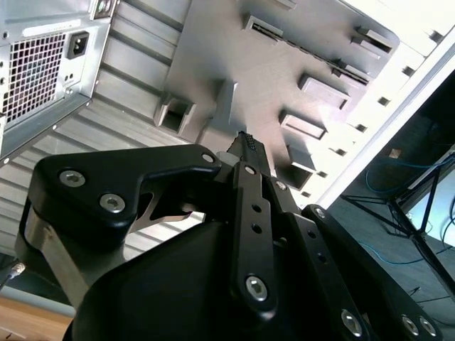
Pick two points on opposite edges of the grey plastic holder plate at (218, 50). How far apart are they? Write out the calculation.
Real size ≈ 21.4 cm
Opposite edges: (179, 44), (358, 100)
Apparent size = √((358 - 179)² + (100 - 44)²) = 188 px
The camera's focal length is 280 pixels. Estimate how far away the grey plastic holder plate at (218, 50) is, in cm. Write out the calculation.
Depth = focal length · real size / apparent size = 280 · 21.4 / 188 = 31.9 cm
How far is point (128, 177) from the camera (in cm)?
8.6
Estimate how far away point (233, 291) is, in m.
0.063
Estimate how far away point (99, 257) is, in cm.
7.3
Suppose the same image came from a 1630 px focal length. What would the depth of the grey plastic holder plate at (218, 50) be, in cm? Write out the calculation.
Depth = focal length · real size / apparent size = 1630 · 21.4 / 188 = 185.5 cm
